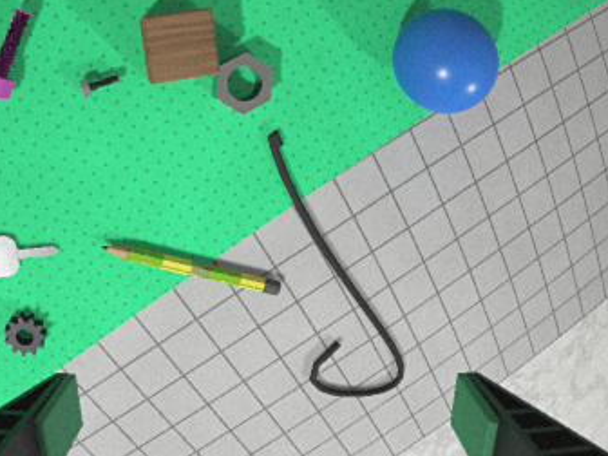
**How would you describe where the nut at (257, 91) is, relative to the fingers, on all three gripper axes, in inches? Leave out the unit. Count left and up and forward as positive.**
(0.2, 2.9, 9.3)

**How far away is the bolt at (96, 84) from the hand's fingertips, in inches? Leave out the unit.**
9.8

**pointing line of jaws within 0.9 inches of the pencil at (196, 268)
Yes or no?**
No

**If I wanted my jaws lined up with the block at (180, 46), how far would I slide sideways, in inches? Leave out the unit. Count left as positive.**
1.8

**What's the sideways correction so the jaws line up with the gear at (26, 342), in inches? Leave out the unit. Count left as positive.**
6.2

**From the tips of the fingers, how far forward along the approach axis is the bolt at (4, 60), in inches? Leave out the unit.**
7.6

**how much left or right till im lined up with the bolt at (4, 60)
Give it in inches. Leave out the unit. Positive means left.**
5.7

